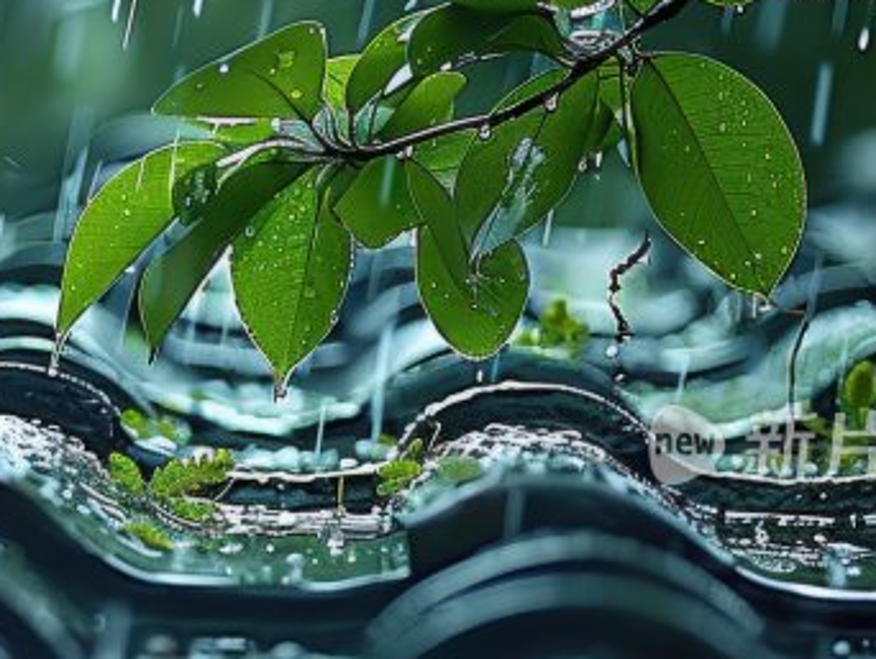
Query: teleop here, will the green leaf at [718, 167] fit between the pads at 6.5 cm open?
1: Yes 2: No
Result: 1
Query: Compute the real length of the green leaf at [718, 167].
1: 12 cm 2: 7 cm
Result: 2
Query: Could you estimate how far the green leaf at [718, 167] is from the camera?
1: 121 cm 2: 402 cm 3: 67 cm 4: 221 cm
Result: 3
